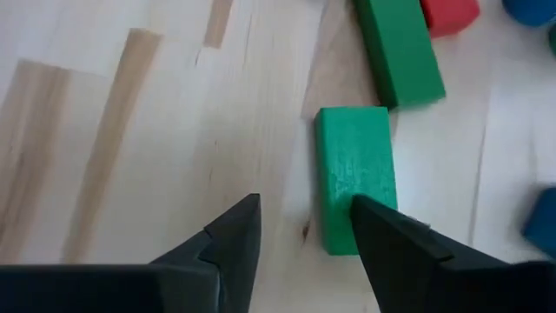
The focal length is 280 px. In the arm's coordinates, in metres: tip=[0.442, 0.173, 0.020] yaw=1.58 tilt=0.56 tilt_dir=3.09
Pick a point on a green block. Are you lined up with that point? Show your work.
Green block: at (354, 146)
Spot straight below the gripper: (307, 206)
Error right in the picture ≈ 0.017 m
Error up in the picture ≈ 0.024 m
Picture right, in the arm's axes = (cos(yaw), sin(yaw)) = (cos(1.58), sin(1.58)) = (-0.009, 1.000)
Picture up, in the arm's axes = (-sin(yaw), cos(yaw)) = (-1.000, -0.009)
Move = error right × picture right + error up × picture up = 0.017 × (-0.009, 1.000) + 0.024 × (-1.000, -0.009) = (-0.024, 0.017) m
Goal = tip + move = (0.442, 0.173) + (-0.024, 0.017) = (0.418, 0.190) m
Length of the move = √((-0.024)² + 0.017²) = 0.029 m
Lined up (within 0.02 m)? 0.029 ≥ 0.02, so no
